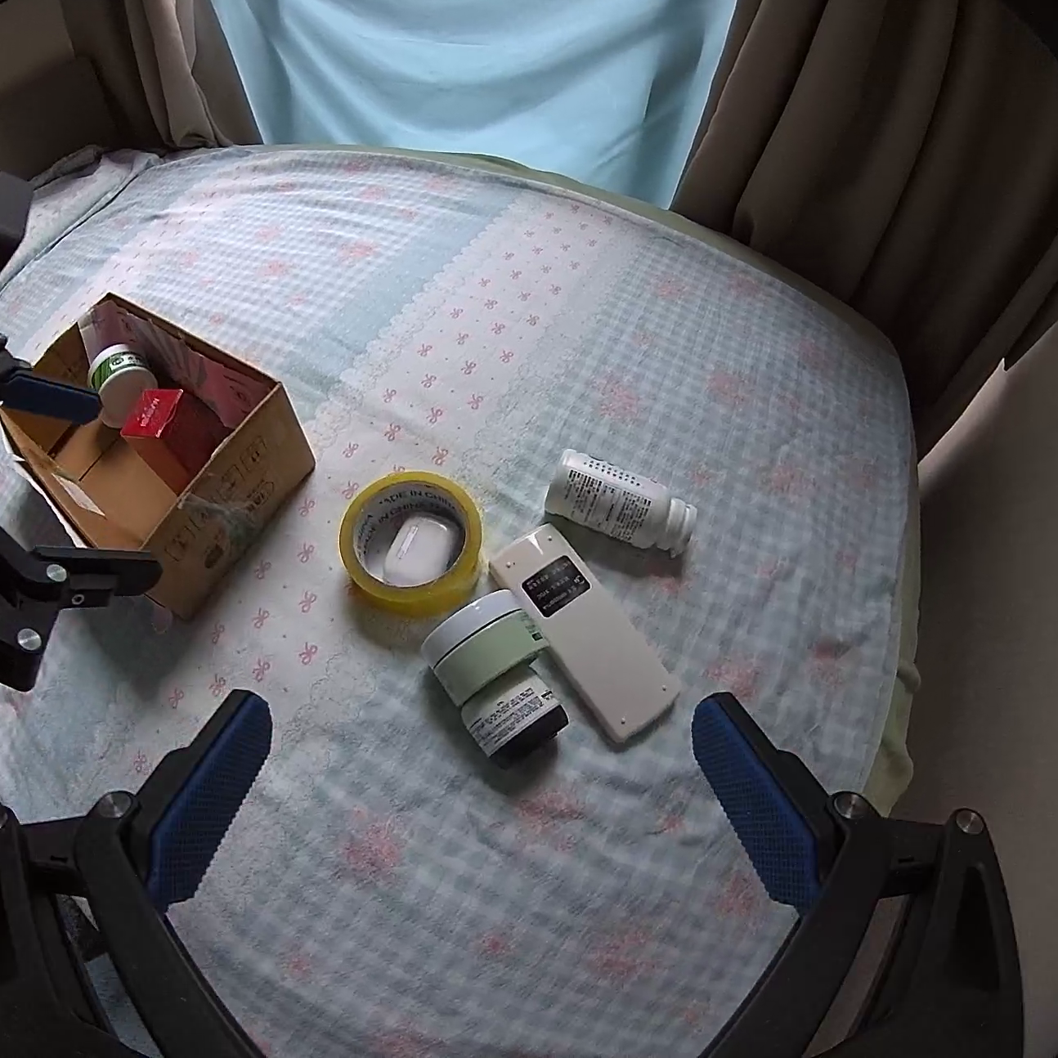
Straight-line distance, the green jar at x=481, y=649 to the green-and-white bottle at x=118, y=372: 41 cm.
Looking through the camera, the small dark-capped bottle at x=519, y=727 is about 27 cm away.
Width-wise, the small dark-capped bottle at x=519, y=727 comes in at 5 cm.
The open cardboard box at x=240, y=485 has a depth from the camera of 32 cm.
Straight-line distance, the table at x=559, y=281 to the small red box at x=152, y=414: 42 cm.
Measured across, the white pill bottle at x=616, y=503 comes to 5 cm.
